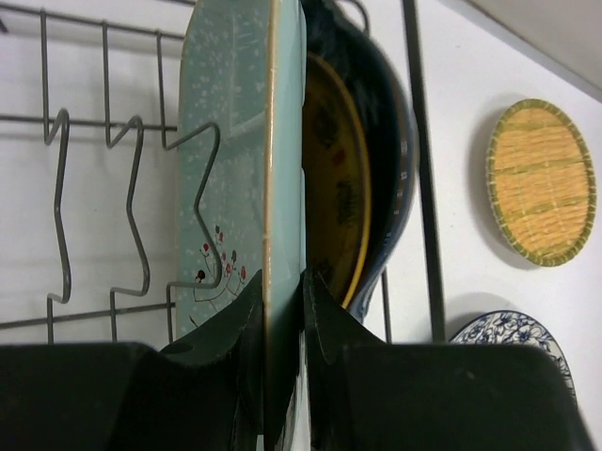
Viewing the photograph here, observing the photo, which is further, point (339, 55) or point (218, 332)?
point (339, 55)

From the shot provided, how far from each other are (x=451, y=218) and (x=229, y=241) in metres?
0.26

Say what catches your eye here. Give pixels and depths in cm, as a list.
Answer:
- pale green plate [227, 141]: 17.3 cm
- yellow plate [334, 188]: 15.8 cm
- dark blue plate [394, 132]: 13.5 cm

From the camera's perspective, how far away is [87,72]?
233 mm

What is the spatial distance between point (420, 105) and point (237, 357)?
34.1 centimetres

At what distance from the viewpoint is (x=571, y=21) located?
1.397 ft

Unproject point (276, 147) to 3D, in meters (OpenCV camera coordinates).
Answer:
(-0.007, -0.022, 0.101)

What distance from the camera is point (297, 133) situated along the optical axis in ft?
0.37

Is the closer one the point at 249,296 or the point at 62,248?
the point at 249,296

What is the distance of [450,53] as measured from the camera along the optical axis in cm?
37.5

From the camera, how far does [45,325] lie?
213 mm

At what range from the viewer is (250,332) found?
84mm

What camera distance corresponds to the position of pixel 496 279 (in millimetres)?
377

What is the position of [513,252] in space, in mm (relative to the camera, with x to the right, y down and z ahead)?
(223, 26, 391)

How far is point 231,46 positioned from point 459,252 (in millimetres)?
285

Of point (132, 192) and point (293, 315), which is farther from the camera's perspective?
point (132, 192)

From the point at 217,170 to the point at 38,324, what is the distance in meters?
0.14

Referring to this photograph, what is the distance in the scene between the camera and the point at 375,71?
0.456 ft
